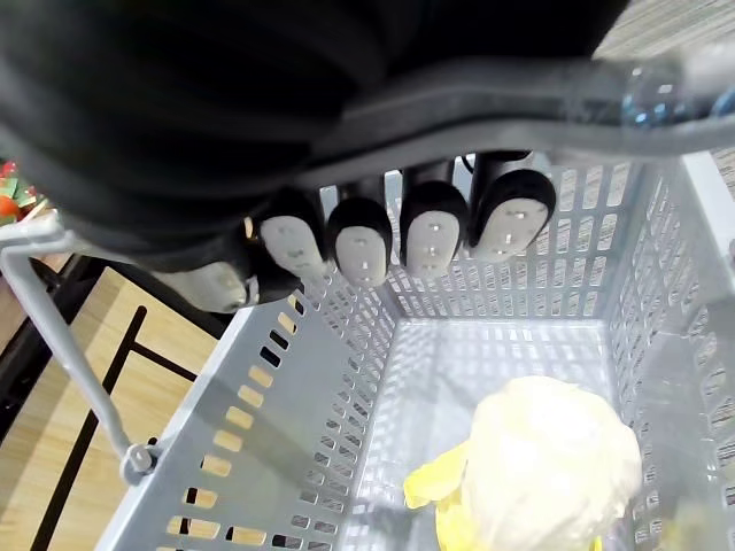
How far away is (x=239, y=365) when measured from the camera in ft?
0.68

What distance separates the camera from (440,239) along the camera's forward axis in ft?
0.29

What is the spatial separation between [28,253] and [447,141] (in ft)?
0.43

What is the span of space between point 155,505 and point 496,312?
0.977ft

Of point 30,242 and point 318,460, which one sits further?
point 318,460

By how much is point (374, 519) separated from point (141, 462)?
20.9cm

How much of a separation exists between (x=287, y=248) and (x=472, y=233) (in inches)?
1.87

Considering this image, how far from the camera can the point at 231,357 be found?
205mm

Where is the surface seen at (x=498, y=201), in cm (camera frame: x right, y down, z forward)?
(3.1, -1.9, 7.7)

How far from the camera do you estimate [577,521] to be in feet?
0.51

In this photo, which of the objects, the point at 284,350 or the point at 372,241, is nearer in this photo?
the point at 372,241

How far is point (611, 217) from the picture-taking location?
0.820ft

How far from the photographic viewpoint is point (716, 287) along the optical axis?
0.407ft

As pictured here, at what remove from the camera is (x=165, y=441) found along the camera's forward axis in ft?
0.56

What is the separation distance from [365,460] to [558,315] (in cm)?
21.7

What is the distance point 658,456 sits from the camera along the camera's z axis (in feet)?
0.60

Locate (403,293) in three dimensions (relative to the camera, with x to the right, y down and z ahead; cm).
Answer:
(4.8, 0.5, 37.2)

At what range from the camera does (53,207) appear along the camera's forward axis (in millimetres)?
61

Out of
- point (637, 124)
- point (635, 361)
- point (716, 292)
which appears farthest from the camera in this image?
point (635, 361)

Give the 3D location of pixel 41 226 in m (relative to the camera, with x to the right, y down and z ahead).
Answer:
(-0.092, -0.018, 0.101)

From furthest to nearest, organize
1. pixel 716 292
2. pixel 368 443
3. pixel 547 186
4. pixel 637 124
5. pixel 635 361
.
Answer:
1. pixel 368 443
2. pixel 635 361
3. pixel 716 292
4. pixel 547 186
5. pixel 637 124

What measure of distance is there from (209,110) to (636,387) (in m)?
0.27

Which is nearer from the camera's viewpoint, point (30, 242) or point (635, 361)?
point (30, 242)
